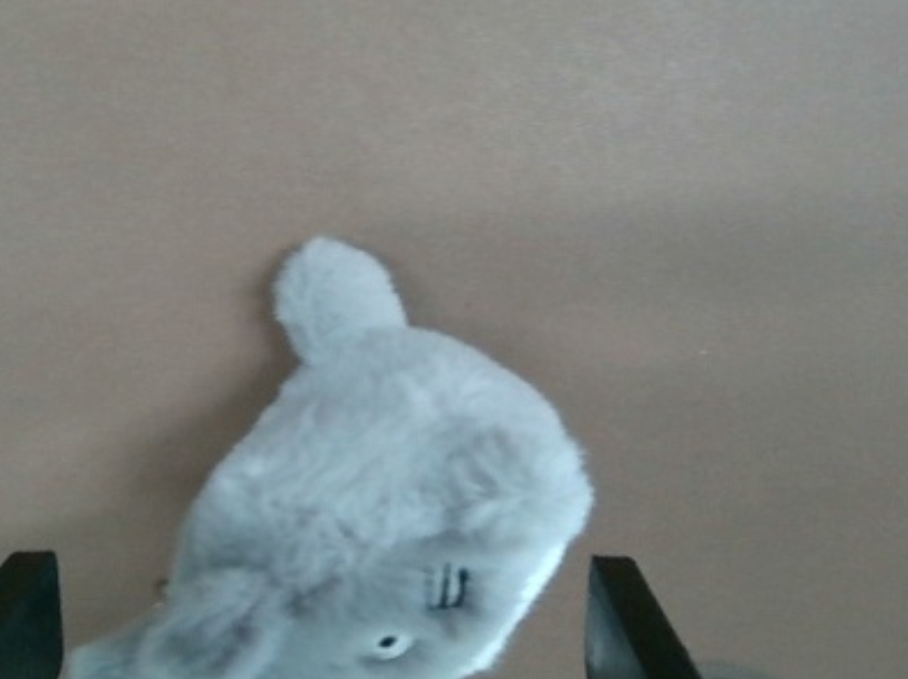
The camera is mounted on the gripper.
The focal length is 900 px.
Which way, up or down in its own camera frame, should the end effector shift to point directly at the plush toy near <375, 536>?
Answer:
up
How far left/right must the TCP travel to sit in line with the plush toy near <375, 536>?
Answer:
1.0 cm right
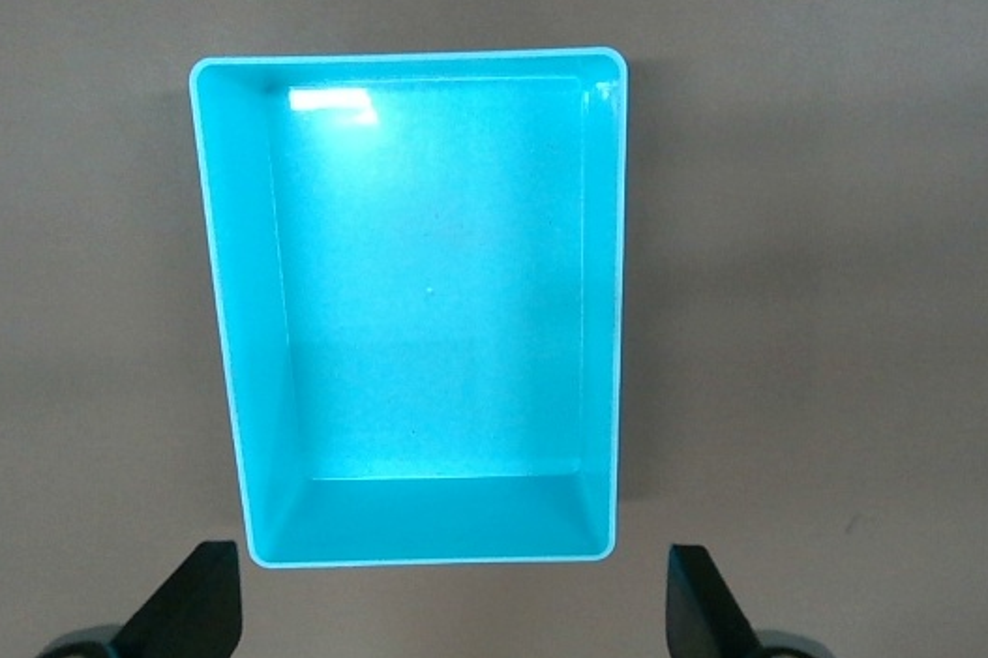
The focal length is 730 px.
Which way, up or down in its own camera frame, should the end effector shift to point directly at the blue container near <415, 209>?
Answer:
up
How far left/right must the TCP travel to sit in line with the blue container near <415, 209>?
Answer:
5.0 cm left
